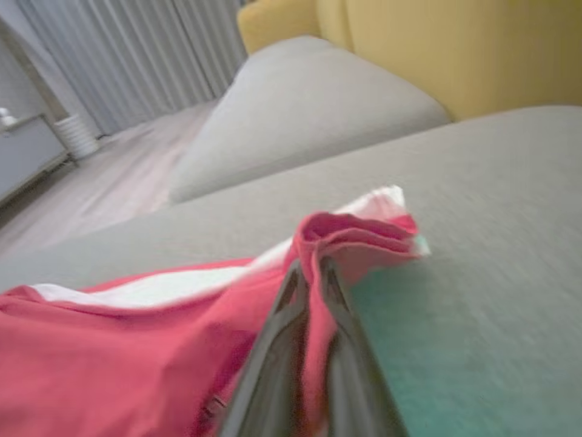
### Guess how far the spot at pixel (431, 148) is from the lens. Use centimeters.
30.4 centimeters

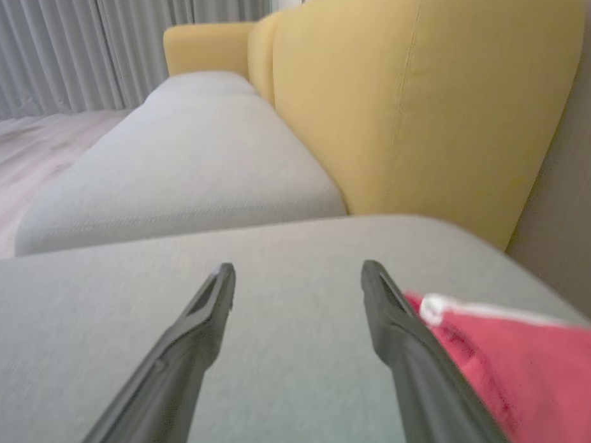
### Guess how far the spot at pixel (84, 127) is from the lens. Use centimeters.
257.2 centimeters

